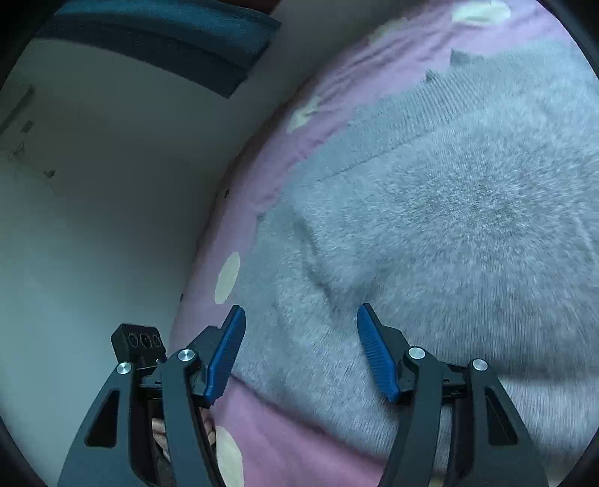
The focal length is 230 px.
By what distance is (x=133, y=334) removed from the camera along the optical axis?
215 mm

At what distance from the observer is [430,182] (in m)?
0.125

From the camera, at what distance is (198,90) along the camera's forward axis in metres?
0.585

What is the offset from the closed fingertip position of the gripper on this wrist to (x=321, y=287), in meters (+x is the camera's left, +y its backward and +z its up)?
(-0.014, -0.040, 0.007)

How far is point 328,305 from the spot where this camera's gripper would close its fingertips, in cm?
3.2

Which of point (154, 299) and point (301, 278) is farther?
point (154, 299)

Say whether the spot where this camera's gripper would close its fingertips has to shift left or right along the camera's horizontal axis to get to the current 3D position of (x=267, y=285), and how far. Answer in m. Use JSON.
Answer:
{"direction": "left", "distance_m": 0.038}

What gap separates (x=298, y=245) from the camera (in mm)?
222

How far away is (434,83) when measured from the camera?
144 mm

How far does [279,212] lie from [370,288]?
0.182 metres

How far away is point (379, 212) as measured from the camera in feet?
0.502

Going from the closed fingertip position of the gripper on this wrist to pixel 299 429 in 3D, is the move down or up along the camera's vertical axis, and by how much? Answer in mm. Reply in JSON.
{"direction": "down", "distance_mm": 89}

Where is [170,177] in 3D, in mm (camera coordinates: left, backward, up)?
(600, -882, 325)

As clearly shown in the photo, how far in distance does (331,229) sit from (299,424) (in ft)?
0.508

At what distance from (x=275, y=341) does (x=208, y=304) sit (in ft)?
0.875

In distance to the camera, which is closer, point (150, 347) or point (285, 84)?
point (150, 347)

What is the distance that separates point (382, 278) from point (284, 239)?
0.459 ft

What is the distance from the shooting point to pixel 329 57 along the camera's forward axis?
0.440 meters

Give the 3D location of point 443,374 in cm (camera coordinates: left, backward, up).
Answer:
(-5.3, -6.4, -4.7)

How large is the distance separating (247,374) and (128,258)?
806 millimetres

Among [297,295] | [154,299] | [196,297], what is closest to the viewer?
[297,295]

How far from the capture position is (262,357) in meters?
0.191

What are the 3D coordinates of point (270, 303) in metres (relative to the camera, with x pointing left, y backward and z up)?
(0.031, -0.220, -0.053)

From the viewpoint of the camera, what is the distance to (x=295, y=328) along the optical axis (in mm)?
174

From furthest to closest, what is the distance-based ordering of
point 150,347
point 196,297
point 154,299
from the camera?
point 154,299
point 196,297
point 150,347

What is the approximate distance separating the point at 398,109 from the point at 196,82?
573 mm

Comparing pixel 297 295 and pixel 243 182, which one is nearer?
pixel 297 295
